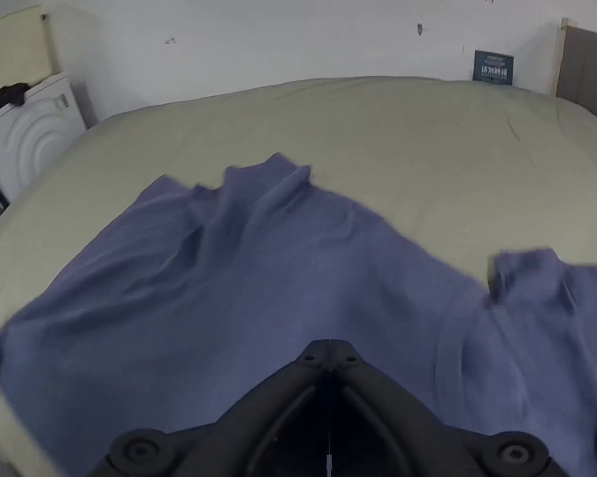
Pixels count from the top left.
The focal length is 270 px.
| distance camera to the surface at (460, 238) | 240 mm. |
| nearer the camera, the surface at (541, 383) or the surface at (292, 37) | The surface at (541, 383). |
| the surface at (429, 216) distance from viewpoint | 269 mm. |
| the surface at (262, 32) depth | 803 mm. |
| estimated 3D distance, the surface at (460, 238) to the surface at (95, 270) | 397 mm. |
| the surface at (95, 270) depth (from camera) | 255 mm. |
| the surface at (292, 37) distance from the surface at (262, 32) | 116 mm. |
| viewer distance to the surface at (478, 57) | 697 mm. |
